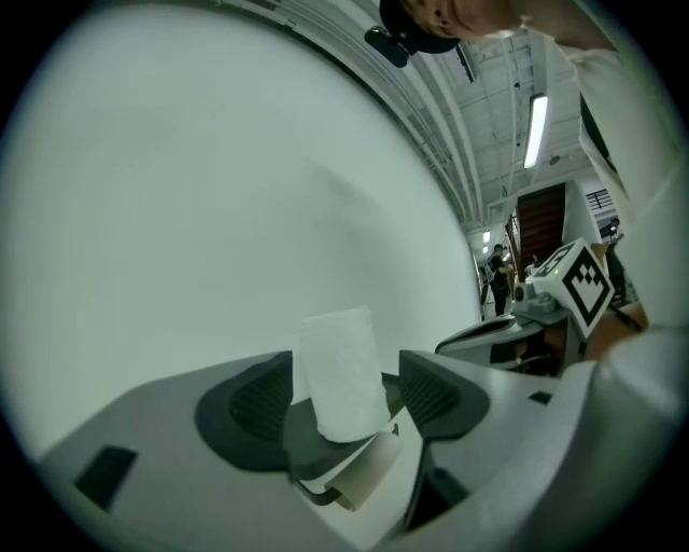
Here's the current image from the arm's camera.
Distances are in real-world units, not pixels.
The estimated distance from the spot at pixel 338,220 to the spot at pixel 365,208 is 12 centimetres.
Of the spot at pixel 338,220 and the spot at pixel 307,236, nearest the camera position is the spot at pixel 307,236.
Along the camera's viewing axis, the spot at pixel 365,208 is 37 centimetres out.
Straight-line distance, the spot at pixel 234,322 to the spot at pixel 307,236: 15 centimetres.
